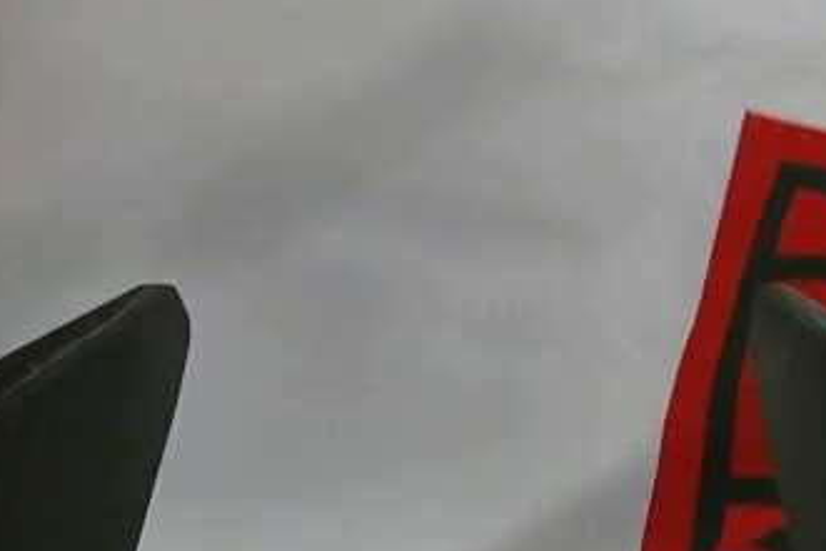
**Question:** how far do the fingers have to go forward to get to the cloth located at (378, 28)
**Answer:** Close to 82 mm.

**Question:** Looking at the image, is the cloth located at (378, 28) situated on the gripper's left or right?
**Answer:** Left, judging by the image.

